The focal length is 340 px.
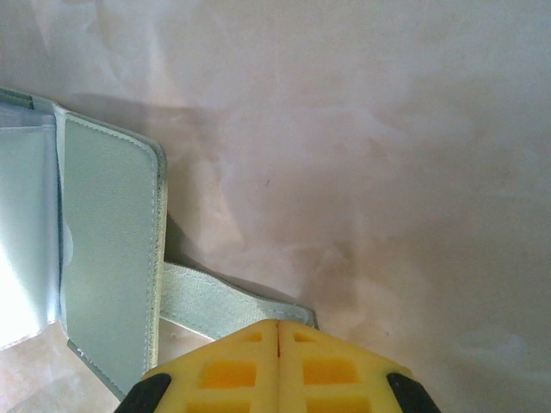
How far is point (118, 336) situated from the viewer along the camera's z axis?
0.122 meters

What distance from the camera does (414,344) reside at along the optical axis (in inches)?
3.14

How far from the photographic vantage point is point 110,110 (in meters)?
0.126

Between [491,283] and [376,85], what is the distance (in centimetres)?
4.9

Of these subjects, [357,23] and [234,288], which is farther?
[234,288]

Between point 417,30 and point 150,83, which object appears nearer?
point 417,30

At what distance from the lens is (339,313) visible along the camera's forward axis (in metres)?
0.089

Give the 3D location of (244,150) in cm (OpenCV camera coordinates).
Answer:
(-0.9, -1.7, 9.7)

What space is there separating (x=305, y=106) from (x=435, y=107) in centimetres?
3.0

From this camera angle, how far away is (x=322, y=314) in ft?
0.301

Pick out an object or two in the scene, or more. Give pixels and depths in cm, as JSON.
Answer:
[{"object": "closure strap", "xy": [216, 300], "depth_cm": 10.8}]

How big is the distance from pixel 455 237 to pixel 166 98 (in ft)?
0.306

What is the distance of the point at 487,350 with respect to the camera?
7.2 cm

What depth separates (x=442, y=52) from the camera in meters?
0.067

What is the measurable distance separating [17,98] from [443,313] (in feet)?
0.608

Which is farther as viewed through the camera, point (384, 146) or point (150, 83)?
point (150, 83)

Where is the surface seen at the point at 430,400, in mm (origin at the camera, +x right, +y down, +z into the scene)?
(26, 32, 56)

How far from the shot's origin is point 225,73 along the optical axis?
0.096m
